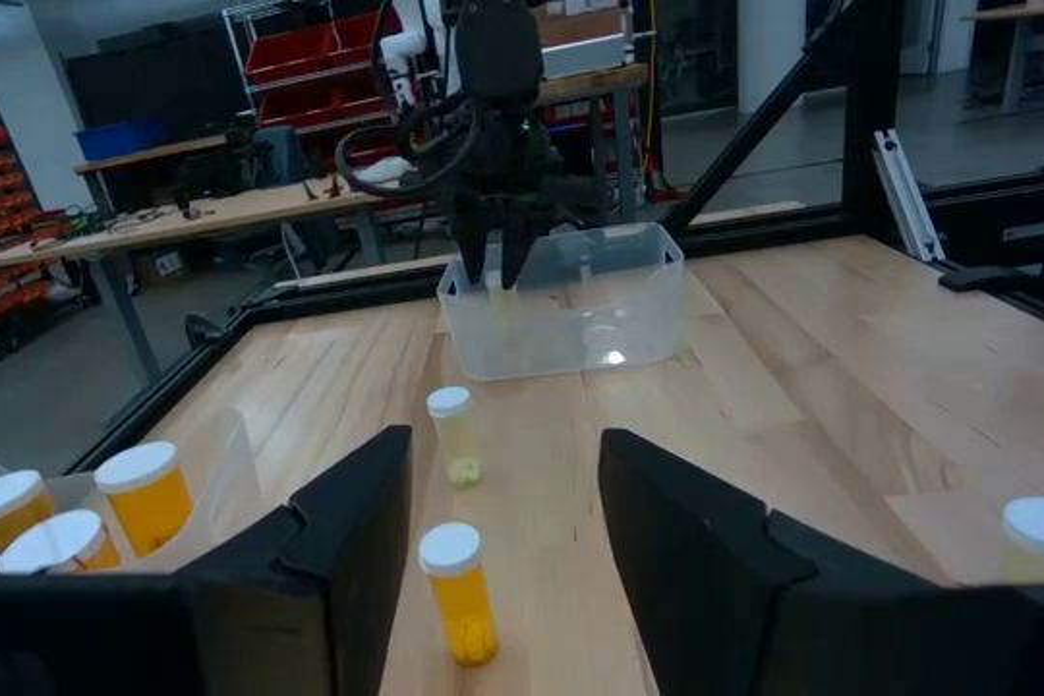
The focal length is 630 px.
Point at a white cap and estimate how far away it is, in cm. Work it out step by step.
Position in the image: (449, 550)
Edges: (420, 550), (480, 550)
Apparent span = 480 − 420 = 60 px
True span ≈ 2.6 cm
Depth = focal length × true span / apparent span = 630 × 2.6 / 60 = 27.3 cm
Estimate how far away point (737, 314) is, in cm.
56.3
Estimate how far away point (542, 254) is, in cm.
57.1
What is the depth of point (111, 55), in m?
4.315
